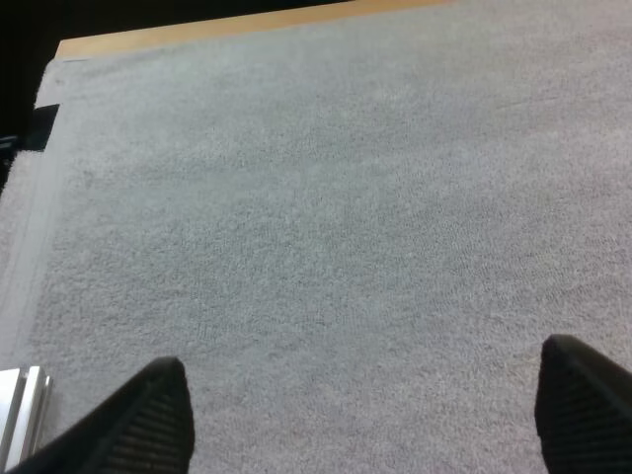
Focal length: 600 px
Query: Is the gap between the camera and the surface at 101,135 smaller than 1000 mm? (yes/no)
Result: Yes
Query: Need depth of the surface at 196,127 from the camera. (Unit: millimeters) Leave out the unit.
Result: 530
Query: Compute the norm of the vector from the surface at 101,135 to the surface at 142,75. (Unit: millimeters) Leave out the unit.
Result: 96
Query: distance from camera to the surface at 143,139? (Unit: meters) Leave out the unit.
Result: 0.526
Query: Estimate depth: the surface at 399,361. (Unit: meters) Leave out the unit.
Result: 0.350
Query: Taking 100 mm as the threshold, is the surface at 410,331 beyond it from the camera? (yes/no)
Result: Yes
